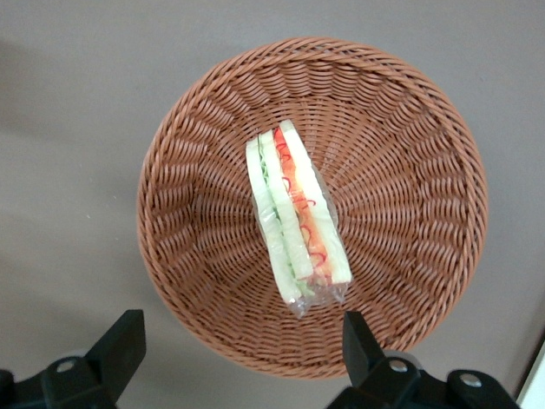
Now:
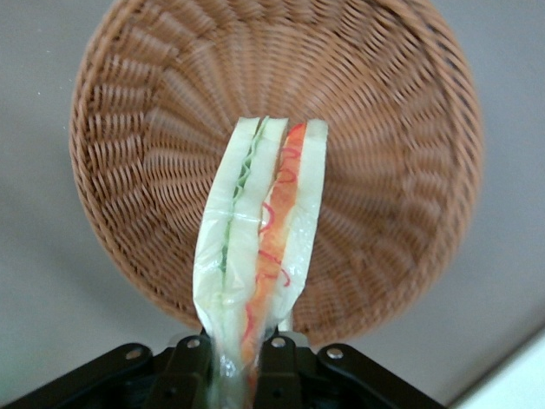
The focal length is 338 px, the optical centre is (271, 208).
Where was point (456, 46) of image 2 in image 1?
[430, 83]
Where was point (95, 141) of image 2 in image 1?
[160, 240]
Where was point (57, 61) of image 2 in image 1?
[101, 184]
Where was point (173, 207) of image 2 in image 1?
[235, 276]
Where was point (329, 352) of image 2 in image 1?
on the gripper
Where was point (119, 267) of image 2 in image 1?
[207, 344]
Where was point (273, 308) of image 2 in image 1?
moved
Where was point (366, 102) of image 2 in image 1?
[371, 140]
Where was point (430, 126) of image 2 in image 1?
[428, 143]
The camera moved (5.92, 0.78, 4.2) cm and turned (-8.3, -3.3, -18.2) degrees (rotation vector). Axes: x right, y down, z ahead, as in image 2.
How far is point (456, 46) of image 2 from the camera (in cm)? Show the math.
Same point in image 1: (430, 83)
Lens distortion: small
Corrected for the turn = (430, 83) rotated by (8.3, 3.3, 18.2) degrees = (507, 86)
Parallax in x = 507 - 456 = 51 px
Pixels from centre = 507 - 271 = 236 px
Depth = (focal length * move right - pixels from centre * move ahead) / parallax = (338 * 5.92 - 236 * 4.2) / 51 = (2000.96 - 991.2) / 51 = 1009.76 / 51 = 19.8 cm
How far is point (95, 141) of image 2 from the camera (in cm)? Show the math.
Same point in image 1: (160, 240)
Lens distortion: small
Corrected for the turn = (160, 240) rotated by (8.3, 3.3, 18.2) degrees = (184, 159)
Parallax in x = 184 - 95 = 89 px
Pixels from centre = 184 - 271 = -87 px
Depth = (focal length * move right - pixels from centre * move ahead) / parallax = (338 * 5.92 - (-87) * 4.2) / 89 = (2000.96 - (-365.4)) / 89 = 2366.36 / 89 = 26.6 cm
